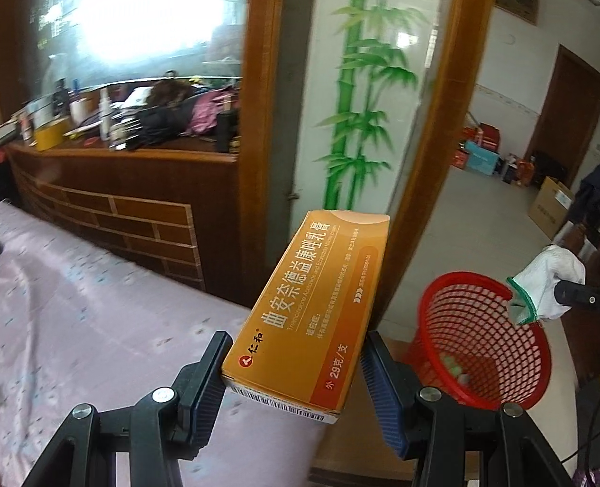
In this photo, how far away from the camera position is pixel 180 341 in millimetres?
274

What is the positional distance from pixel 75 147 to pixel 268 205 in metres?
0.448

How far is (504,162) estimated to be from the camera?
2.863 meters

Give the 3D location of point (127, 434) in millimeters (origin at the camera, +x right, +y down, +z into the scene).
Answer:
(-47, 51, 56)

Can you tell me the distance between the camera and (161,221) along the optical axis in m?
0.550

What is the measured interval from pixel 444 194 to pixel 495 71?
79.29 inches

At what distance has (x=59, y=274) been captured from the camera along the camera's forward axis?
0.317m

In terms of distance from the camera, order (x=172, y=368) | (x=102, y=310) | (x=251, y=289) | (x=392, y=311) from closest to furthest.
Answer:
(x=172, y=368) → (x=102, y=310) → (x=251, y=289) → (x=392, y=311)

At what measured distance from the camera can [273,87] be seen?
353 millimetres

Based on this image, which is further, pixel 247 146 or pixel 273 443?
pixel 247 146

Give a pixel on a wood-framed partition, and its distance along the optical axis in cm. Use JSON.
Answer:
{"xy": [446, 137], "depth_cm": 30.8}

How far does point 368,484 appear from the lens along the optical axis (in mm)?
354

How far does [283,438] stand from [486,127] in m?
3.673

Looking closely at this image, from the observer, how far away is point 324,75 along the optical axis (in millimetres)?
435

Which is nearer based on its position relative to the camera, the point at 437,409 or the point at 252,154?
the point at 437,409

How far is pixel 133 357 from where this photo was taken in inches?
9.95

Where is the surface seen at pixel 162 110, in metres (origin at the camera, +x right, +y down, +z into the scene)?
(-0.232, -0.230, 0.419)

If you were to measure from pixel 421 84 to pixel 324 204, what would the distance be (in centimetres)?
30.7
